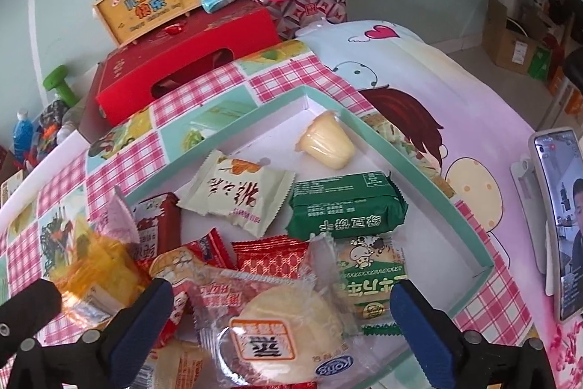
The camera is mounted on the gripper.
To pick up the jelly cup at (328,142), how wide is it across? About 4.3 centimeters
Which of the small case at (149,2) and the jelly cup at (328,142) is at the greater distance from the camera? The small case
Of the two, the gift box at (189,60) and the snack tray at (438,197), which one is farther back? The gift box
